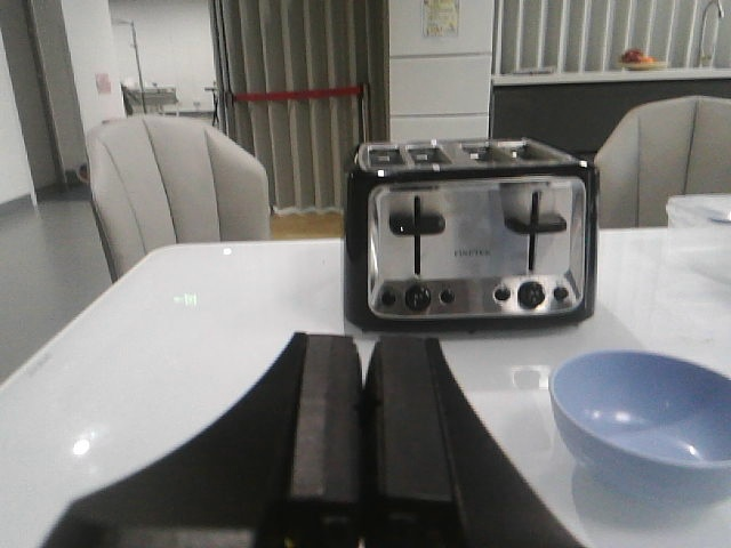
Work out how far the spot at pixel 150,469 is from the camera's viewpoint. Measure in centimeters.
7.0 cm
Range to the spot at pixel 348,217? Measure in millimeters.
560 mm
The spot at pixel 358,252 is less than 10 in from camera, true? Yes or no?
no
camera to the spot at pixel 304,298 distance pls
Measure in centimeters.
70.2 cm
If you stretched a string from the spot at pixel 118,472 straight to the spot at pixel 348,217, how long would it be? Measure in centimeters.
29.4 cm
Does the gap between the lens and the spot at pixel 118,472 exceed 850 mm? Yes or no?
no
